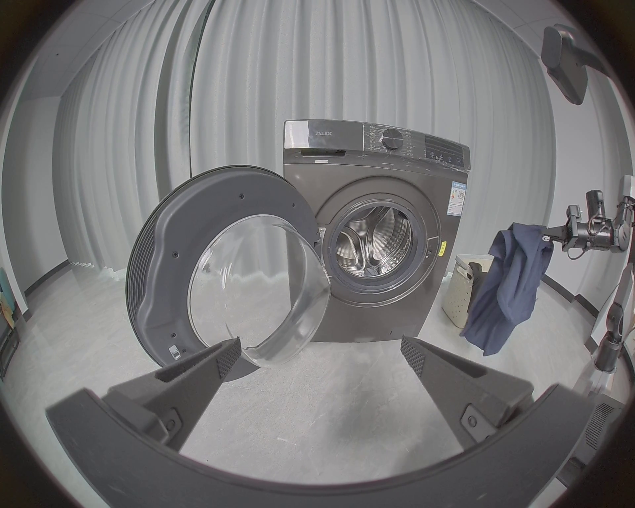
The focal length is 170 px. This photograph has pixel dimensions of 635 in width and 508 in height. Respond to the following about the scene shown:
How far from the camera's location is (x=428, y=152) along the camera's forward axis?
0.404 m

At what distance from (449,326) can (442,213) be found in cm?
71.7

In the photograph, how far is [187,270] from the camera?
203 mm

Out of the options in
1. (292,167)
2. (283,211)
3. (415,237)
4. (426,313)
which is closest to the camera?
(283,211)

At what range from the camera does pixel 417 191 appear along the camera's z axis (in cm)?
46.6

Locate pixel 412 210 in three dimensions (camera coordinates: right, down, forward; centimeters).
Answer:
(30.3, -13.6, 49.4)

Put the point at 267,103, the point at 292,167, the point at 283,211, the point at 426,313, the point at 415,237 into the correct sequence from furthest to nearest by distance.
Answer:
1. the point at 267,103
2. the point at 426,313
3. the point at 415,237
4. the point at 292,167
5. the point at 283,211

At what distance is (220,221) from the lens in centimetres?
23.1

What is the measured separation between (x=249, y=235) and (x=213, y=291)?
108 millimetres

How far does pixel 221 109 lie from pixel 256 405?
4.871 feet

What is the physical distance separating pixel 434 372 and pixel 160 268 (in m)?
0.280

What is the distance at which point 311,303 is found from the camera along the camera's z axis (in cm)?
42.9

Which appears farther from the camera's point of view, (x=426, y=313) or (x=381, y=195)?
(x=426, y=313)

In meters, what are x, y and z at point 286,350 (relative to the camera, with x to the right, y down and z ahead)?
(-0.072, 0.228, 0.367)

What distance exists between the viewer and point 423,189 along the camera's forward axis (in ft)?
1.496

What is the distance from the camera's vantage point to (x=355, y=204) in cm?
49.2

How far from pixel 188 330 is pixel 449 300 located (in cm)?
118.9

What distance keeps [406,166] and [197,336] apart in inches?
24.76

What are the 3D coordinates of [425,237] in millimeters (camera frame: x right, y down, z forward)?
(371, -54, 527)

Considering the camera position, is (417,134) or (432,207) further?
(432,207)

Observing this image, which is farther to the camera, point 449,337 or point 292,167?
point 449,337

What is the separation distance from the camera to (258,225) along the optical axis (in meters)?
0.291

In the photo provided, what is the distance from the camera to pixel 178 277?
19.3 centimetres
